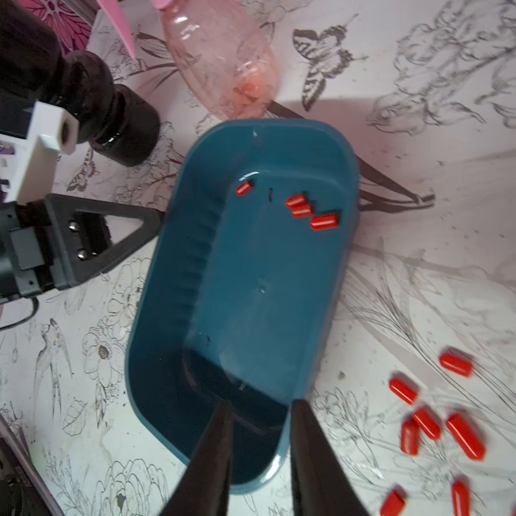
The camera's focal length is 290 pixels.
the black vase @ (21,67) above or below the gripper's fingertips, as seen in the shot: above
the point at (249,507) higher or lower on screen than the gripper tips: lower
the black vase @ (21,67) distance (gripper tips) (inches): 14.2
